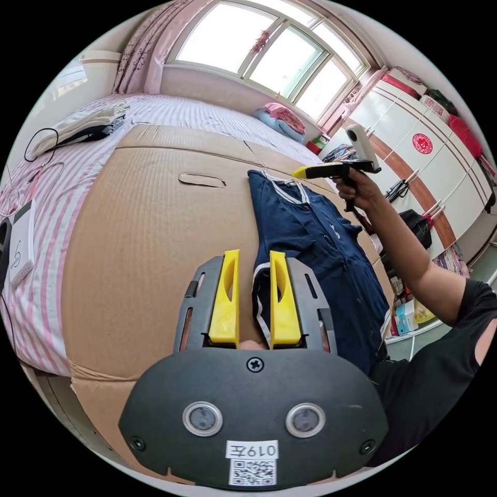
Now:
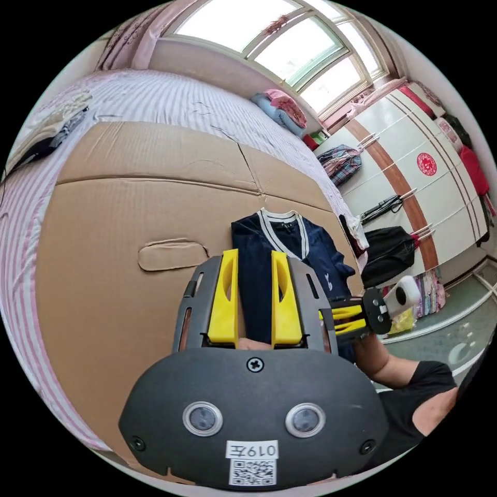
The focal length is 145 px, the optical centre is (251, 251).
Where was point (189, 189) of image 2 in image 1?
[211, 156]
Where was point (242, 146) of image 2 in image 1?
[247, 142]
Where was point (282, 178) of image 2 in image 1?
[283, 162]
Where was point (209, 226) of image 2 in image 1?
[226, 173]
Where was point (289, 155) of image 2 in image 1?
[290, 153]
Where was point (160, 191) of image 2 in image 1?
[192, 155]
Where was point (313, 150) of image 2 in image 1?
[317, 154]
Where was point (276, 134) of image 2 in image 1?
[277, 139]
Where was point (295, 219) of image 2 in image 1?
[295, 184]
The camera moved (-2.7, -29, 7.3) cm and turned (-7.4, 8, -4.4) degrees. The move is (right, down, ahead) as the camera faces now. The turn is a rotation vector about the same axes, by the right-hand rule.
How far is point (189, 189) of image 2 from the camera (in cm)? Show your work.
Match in image 1: (211, 156)
Lens distortion: too large to triangulate
Depth ≈ 35.5 cm
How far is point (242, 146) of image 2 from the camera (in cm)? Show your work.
Match in image 1: (247, 142)
Lens distortion: too large to triangulate
Depth ≈ 63.0 cm
